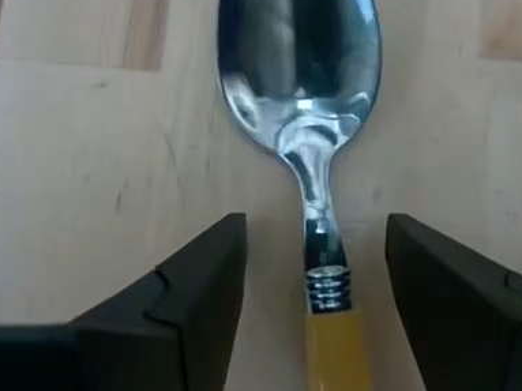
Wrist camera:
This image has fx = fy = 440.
[INFO] fingertip-to-spoon at <300, 55> distance: 1.7 inches
